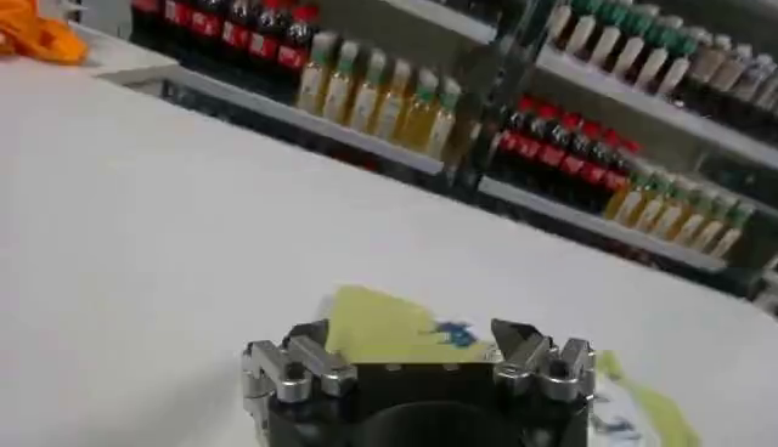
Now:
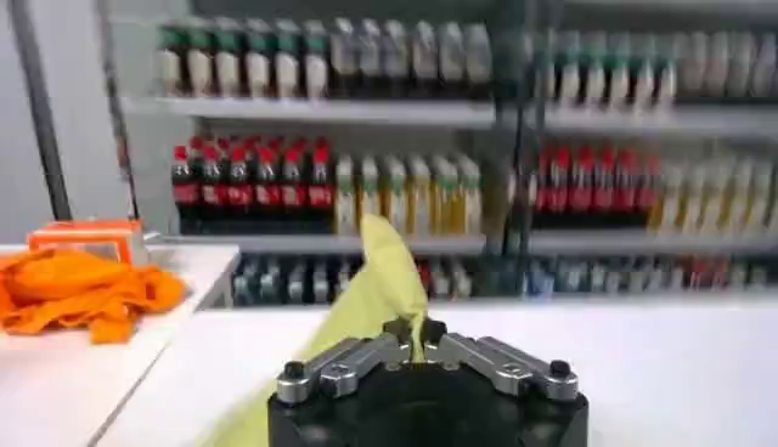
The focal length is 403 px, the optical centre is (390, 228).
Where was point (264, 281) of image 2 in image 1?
hidden
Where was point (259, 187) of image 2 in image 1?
[227, 24]
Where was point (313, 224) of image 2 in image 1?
[274, 85]
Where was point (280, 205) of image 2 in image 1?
[244, 50]
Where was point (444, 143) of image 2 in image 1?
[439, 62]
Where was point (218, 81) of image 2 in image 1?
out of view
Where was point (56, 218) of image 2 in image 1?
out of view
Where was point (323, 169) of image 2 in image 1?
[302, 30]
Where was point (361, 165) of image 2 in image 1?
[343, 41]
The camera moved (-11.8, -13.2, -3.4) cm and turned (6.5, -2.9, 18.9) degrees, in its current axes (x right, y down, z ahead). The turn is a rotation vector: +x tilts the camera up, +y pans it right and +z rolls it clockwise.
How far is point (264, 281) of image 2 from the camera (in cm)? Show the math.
Same point in image 1: hidden, so can't triangulate
Depth: about 114.3 cm
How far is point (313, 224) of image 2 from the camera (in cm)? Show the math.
Same point in image 1: (274, 85)
Lens distortion: small
Corrected for the turn = (274, 85) rotated by (-6.5, 2.9, -18.9) degrees = (267, 175)
Shift in y = 175 - 224 = -49 px
Pixels from centre = 175 - 228 = -53 px
Depth = (focal length * move down - pixels from centre * move ahead) / shift = (403 * (-13.2) - (-53) * (-3.4)) / (-49) = (-5319.6 - 180.2) / (-49) = -5499.8 / (-49) = 112.2 cm
